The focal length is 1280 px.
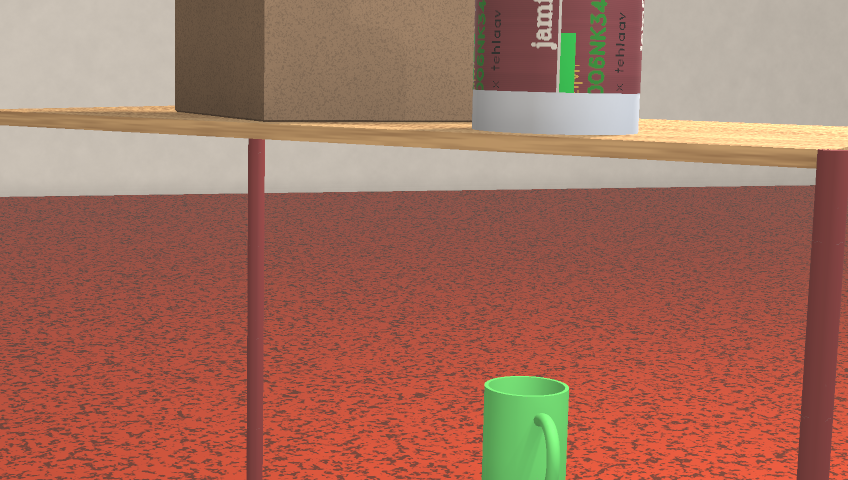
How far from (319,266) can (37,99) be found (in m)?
1.34

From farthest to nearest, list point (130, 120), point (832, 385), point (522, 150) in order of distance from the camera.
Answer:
point (130, 120) > point (522, 150) > point (832, 385)

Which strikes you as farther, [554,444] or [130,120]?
[554,444]

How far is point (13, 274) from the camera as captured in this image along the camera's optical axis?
2.02 metres

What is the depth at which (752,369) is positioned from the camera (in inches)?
58.18

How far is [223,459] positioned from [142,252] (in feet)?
4.12

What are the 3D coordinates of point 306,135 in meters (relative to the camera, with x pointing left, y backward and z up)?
(0.045, -0.486, 0.040)

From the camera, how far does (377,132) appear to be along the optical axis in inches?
18.59

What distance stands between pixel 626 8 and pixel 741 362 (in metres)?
1.12

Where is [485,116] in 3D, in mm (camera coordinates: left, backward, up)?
(-23, -474, 46)

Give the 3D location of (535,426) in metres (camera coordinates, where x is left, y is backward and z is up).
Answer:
(-0.084, -0.960, -0.140)

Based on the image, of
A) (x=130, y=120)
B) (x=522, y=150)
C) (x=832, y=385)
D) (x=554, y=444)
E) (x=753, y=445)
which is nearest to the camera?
(x=832, y=385)

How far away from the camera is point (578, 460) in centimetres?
111.3

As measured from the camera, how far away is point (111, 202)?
3.11 metres

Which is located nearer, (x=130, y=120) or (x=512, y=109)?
(x=512, y=109)

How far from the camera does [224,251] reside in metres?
2.33

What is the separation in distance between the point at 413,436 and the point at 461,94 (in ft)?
2.20

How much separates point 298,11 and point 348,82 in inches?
1.41

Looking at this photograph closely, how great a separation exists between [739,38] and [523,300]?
231.8 centimetres

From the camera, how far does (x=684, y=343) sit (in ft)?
5.29

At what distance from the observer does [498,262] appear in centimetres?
226.9

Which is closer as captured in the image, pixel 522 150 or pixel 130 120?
pixel 522 150

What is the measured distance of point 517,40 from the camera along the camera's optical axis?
0.46 m
